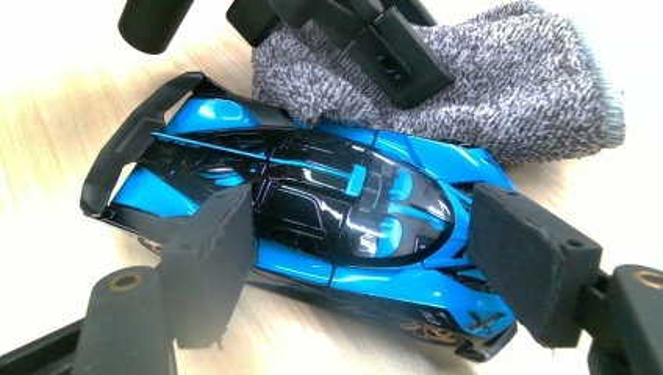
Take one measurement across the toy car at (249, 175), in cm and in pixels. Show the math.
True size ≈ 12.6 cm
Opposite edges: (118, 131), (464, 249)
Size in pixels = √((464 - 118)² + (249 - 131)²) = 366 px
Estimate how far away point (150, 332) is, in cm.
5.0
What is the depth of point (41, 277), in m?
0.128
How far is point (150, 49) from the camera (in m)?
0.164
